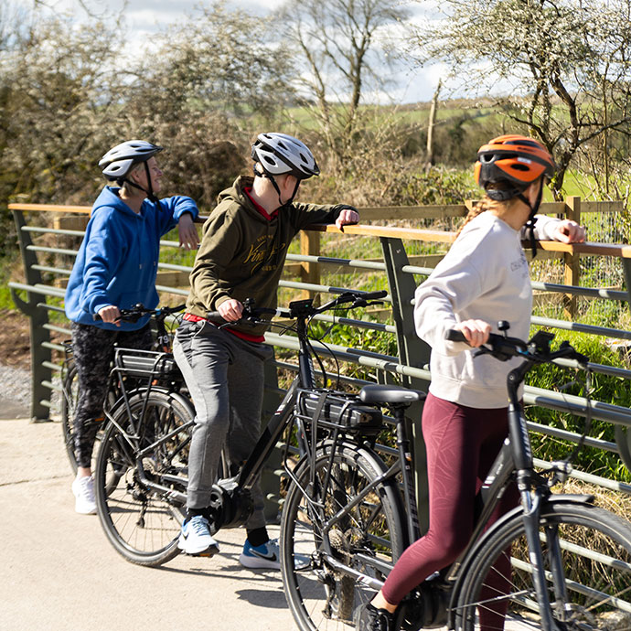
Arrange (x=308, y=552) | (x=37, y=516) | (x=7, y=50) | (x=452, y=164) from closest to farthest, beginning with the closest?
1. (x=308, y=552)
2. (x=37, y=516)
3. (x=7, y=50)
4. (x=452, y=164)

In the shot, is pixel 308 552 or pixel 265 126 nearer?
pixel 308 552

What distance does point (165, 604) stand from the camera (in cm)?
384

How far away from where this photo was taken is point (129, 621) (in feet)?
12.1

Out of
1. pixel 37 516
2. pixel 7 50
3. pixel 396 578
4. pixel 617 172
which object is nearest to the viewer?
pixel 396 578

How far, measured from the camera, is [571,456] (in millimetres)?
2473

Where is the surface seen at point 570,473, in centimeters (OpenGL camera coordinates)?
(71, -44, -258)

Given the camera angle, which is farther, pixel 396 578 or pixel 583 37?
pixel 583 37

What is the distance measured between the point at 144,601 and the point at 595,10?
29.5 feet

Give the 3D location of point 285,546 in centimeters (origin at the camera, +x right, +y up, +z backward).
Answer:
(-11, -89, -355)

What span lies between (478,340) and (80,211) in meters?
3.70

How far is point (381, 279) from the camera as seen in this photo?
8961 millimetres

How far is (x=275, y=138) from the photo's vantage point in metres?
3.65

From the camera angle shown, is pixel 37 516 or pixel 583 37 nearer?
pixel 37 516

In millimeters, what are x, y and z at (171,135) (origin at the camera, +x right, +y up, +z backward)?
(-2489, 3106, -15898)

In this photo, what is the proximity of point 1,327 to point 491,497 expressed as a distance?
930 centimetres

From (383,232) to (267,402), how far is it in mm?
1364

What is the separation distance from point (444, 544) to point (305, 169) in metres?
1.63

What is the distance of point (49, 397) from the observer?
6742 mm

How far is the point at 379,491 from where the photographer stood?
3.09 meters

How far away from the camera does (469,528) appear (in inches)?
108

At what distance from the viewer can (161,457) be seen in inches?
169

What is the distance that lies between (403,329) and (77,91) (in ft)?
44.0
